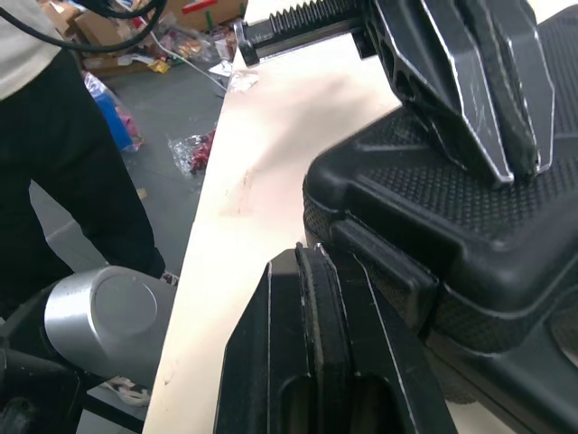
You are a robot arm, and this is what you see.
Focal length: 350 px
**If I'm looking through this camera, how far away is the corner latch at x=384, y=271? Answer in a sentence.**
From the viewpoint of this photo, the corner latch at x=384, y=271 is 0.082 meters away.

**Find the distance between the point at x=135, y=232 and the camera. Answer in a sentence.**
The camera is separated from the point at x=135, y=232 by 0.852 meters.

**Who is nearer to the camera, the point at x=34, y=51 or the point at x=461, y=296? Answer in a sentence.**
Between the point at x=34, y=51 and the point at x=461, y=296, the one more in the foreground is the point at x=461, y=296.

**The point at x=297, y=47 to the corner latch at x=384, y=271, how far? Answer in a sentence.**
Between the point at x=297, y=47 and the corner latch at x=384, y=271, the distance is 0.096 meters.

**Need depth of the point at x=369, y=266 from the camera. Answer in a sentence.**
Measured from the camera, the point at x=369, y=266 is 0.087 meters away.

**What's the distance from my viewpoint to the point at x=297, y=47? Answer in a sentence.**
The photo places the point at x=297, y=47 at a depth of 0.135 meters.

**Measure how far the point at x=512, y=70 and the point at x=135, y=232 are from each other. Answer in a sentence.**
The real-world distance between the point at x=512, y=70 and the point at x=135, y=232 is approximately 0.883 meters.

